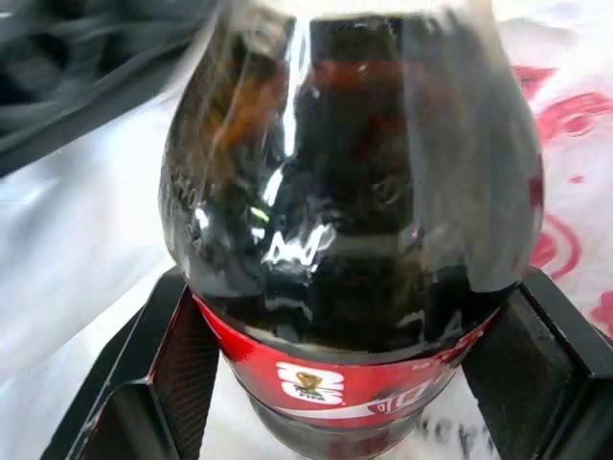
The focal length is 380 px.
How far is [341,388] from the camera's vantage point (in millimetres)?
61

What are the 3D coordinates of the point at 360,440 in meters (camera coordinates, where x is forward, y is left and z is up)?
(0.079, -0.012, -0.044)

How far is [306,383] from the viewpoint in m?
0.061

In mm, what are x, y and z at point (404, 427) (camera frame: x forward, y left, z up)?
(83, -23, -44)

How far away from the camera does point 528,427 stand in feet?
0.214

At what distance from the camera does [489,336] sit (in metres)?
0.073

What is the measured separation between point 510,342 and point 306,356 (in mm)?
39

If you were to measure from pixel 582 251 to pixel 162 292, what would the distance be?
137 millimetres

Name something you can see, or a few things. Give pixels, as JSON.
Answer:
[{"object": "dark cola bottle", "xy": [355, 192]}]

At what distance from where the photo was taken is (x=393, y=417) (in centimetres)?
7.3

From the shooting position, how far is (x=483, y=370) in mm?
75

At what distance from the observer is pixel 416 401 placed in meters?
0.070

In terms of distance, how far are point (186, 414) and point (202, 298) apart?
0.022 meters

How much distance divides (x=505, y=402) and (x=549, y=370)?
0.014m

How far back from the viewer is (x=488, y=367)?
74mm
